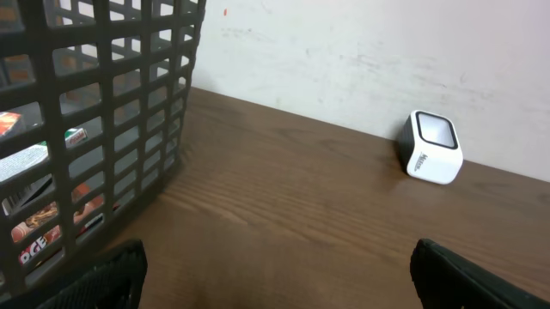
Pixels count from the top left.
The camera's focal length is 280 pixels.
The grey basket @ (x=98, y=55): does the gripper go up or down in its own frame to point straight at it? Up.
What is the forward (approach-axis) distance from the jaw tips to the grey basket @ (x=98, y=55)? 9.3 cm.
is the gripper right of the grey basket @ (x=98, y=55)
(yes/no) Yes.
